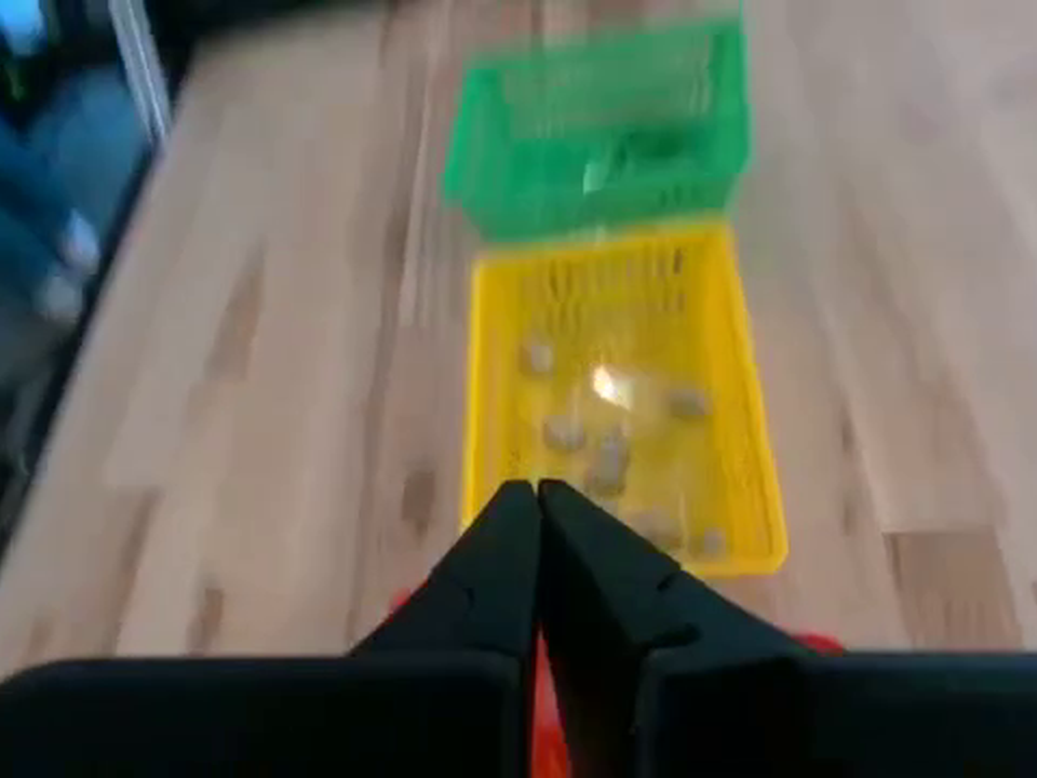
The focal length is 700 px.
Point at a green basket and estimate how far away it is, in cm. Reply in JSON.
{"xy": [603, 119], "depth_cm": 41.6}
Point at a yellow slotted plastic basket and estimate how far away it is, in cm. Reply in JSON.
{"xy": [627, 301], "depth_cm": 33.9}
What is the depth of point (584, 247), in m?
0.32
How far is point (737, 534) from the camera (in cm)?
26.8
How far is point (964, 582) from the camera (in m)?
0.26
